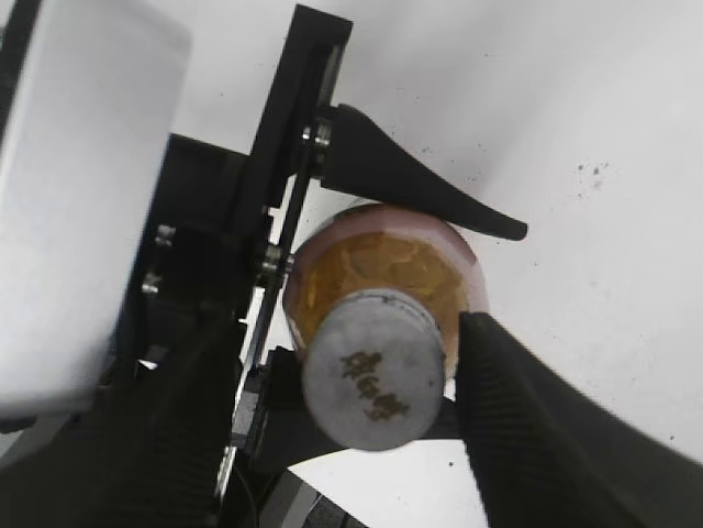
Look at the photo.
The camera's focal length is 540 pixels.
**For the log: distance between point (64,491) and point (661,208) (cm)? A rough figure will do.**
34 centimeters

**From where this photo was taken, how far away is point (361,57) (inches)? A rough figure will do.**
12 inches

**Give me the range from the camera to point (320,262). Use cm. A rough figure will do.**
16 centimeters

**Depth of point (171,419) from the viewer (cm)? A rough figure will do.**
8 centimeters

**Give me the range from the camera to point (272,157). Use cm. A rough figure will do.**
15 centimeters

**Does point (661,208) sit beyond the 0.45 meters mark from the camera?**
no

